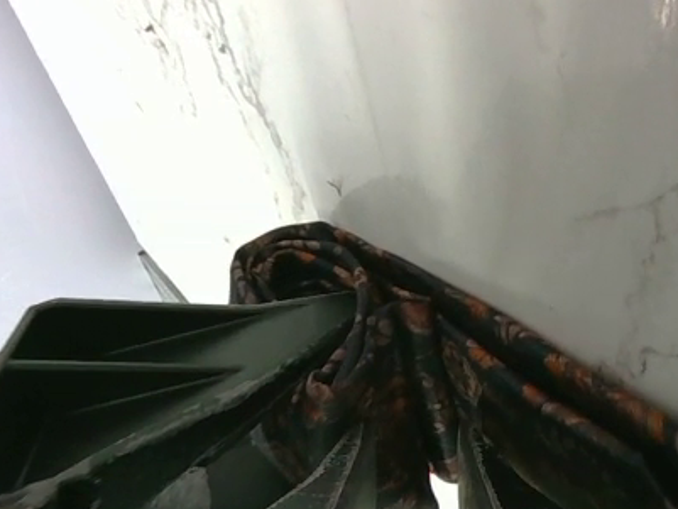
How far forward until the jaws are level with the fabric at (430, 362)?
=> 1.3 cm
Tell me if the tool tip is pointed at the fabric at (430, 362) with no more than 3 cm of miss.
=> yes
